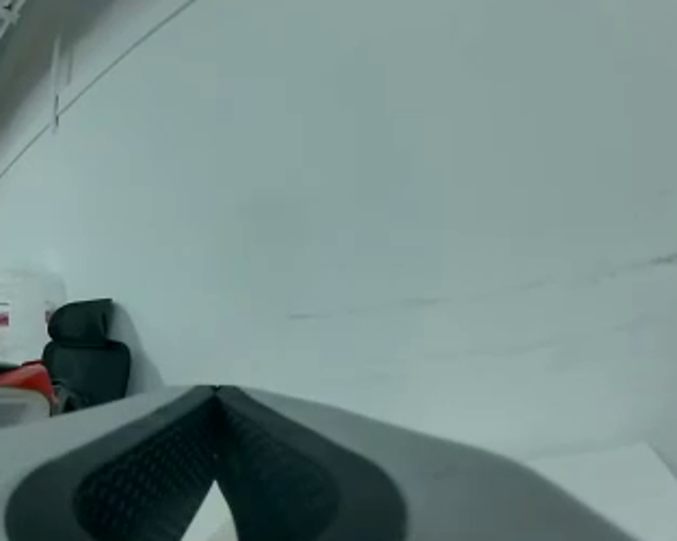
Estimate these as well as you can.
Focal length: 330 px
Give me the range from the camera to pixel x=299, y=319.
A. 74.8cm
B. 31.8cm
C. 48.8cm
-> A
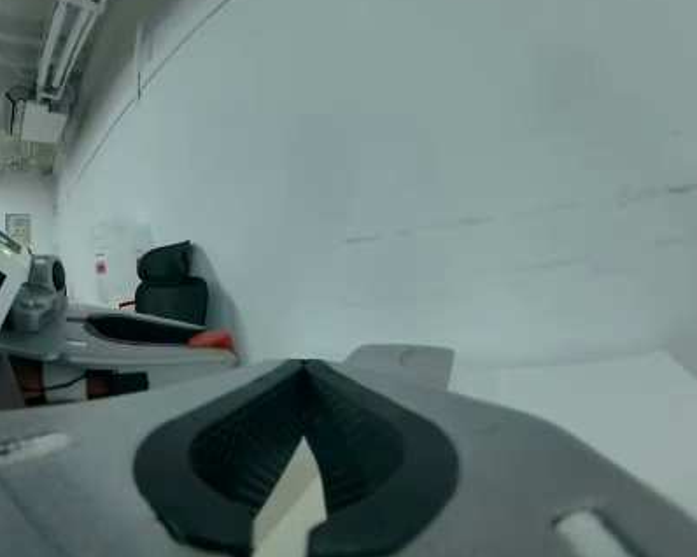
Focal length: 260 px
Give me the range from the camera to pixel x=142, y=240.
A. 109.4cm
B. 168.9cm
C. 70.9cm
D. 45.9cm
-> A
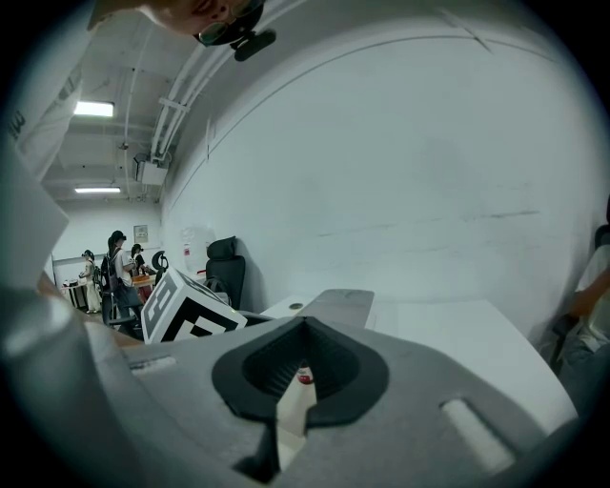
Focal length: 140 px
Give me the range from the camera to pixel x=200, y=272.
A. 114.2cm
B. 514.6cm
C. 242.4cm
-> A
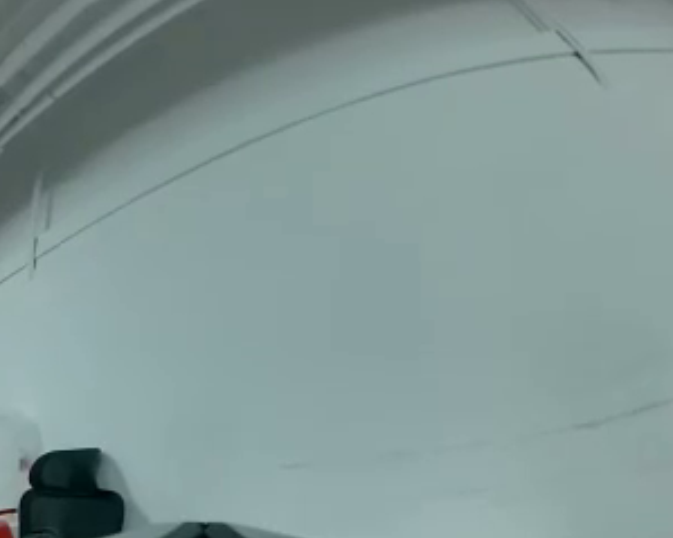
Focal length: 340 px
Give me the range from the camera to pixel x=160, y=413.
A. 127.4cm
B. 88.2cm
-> B
